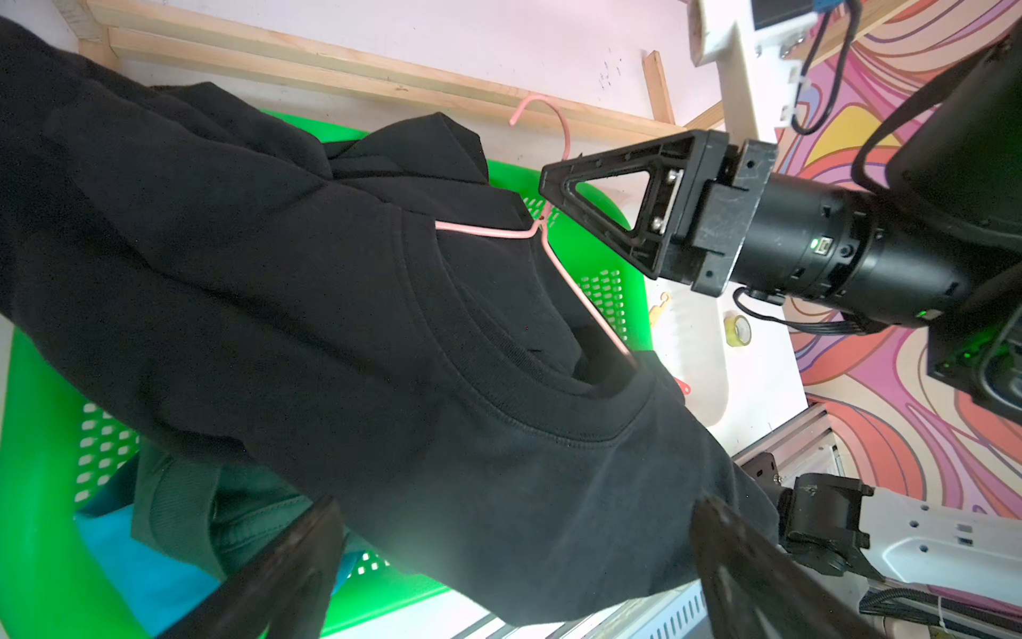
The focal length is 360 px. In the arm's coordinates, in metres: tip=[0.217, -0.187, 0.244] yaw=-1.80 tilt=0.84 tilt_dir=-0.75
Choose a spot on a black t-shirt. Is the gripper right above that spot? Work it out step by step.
Black t-shirt: pixel (236, 280)
Going straight down, the gripper lands at: (434, 473)
Gap right in the picture ≈ -0.083 m
Gap up in the picture ≈ 0.074 m
Picture right, in the arm's axes = (cos(yaw), sin(yaw)) = (cos(-1.80), sin(-1.80)) = (-0.227, -0.974)
Picture up, in the arm's axes = (-sin(yaw), cos(yaw)) = (0.974, -0.227)
Move = gap right * picture right + gap up * picture up = -0.083 * (-0.227, -0.974) + 0.074 * (0.974, -0.227) = (0.091, 0.064) m
Goal = tip + move = (0.217, -0.187) + (0.091, 0.064) = (0.308, -0.123) m
Distance to move = sqrt(0.091^2 + 0.064^2) = 0.111 m
Lined up (within 0.02 m)? 0.111 >= 0.02, so no
